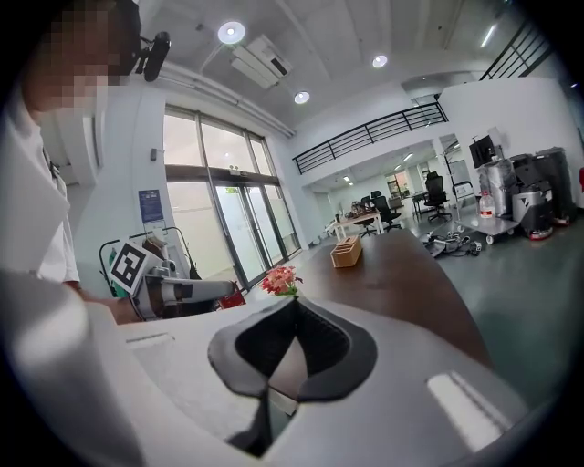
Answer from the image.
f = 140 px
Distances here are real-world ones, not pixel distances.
range pixel <223, 117> to pixel <245, 110> = 0.7 metres
nearest to cam (pixel <307, 285>|pixel <300, 120>) = pixel <307, 285>
pixel <245, 110> camera distance = 3.1 metres
measured distance pixel <215, 227> to pixel <307, 285> = 2.3 metres
